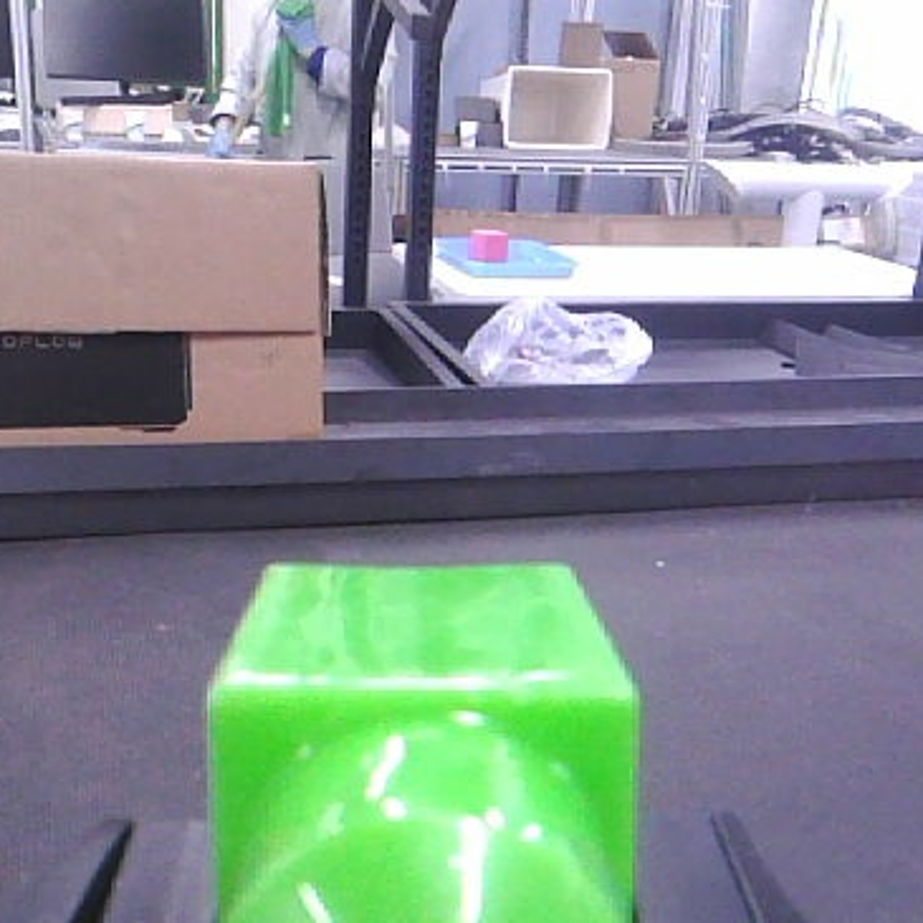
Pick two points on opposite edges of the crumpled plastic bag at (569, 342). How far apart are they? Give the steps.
Physical span ~ 25.9 cm
Edges: (469, 342), (651, 342)
Span in the image = 651 - 469 = 182 px
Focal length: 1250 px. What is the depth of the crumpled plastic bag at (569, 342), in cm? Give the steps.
Distance = focal length * physical span / span in the image = 1250 * 25.9 / 182 = 177.9 cm
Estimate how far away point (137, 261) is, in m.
0.922
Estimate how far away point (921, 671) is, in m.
0.825
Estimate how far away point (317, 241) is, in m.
0.940
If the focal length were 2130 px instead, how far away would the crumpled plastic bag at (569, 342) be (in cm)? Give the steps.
Distance = focal length * physical span / span in the image = 2130 * 25.9 / 182 = 303.1 cm
